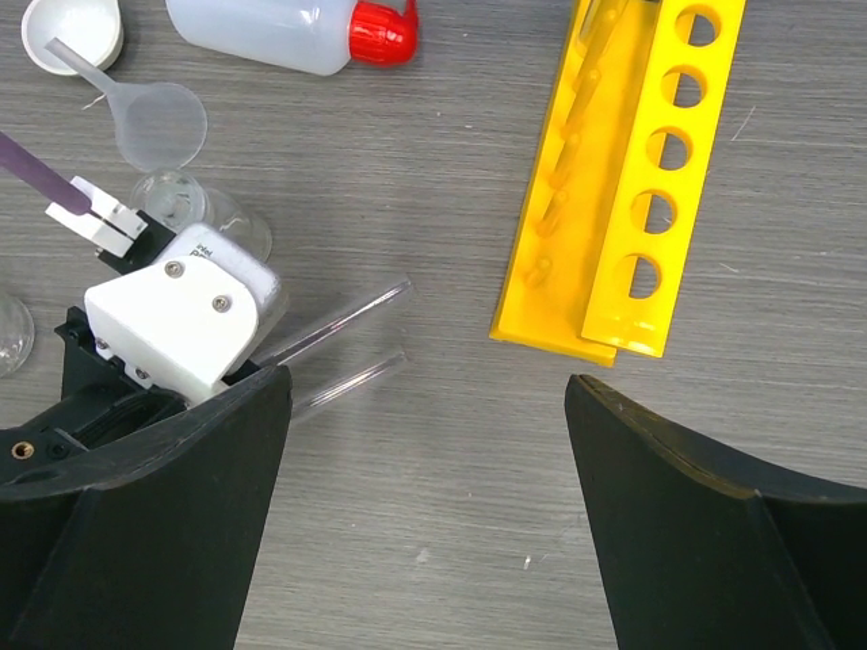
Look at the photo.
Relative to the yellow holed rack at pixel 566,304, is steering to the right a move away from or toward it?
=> Toward
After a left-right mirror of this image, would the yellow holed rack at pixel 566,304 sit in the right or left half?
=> Left
